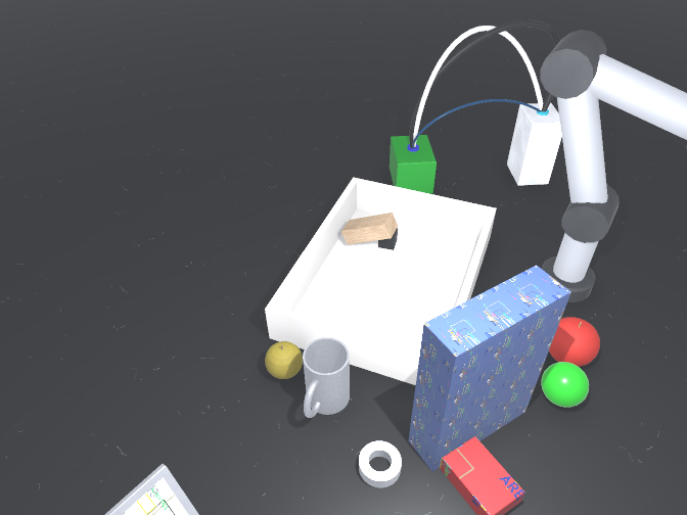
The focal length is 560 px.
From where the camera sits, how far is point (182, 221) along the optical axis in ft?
3.932

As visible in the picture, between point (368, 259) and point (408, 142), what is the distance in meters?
0.322

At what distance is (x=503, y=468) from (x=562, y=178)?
77.3cm

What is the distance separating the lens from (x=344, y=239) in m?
1.143

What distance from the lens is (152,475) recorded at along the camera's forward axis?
0.585 metres

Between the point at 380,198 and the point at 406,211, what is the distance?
0.059 metres

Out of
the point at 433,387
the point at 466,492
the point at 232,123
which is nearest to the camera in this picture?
the point at 433,387

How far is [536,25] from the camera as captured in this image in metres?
1.096

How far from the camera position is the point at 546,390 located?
0.837 m

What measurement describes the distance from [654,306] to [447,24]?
1.371 metres

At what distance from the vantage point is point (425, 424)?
740mm

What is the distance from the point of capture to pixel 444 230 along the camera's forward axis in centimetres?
116.0

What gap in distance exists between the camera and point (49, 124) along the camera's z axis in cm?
151.5

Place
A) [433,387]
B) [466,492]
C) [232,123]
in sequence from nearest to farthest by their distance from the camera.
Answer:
1. [433,387]
2. [466,492]
3. [232,123]

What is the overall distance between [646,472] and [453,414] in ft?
1.024

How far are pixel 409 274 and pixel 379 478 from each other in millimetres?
417

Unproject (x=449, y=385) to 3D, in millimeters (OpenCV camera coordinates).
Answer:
(121, 147, 641)

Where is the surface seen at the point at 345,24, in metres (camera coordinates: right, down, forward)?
(0.006, -0.843, 2.018)

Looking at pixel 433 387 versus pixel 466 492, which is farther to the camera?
pixel 466 492

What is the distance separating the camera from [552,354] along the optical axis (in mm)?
896

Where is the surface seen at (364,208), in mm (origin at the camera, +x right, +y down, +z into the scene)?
(45, -105, 1207)
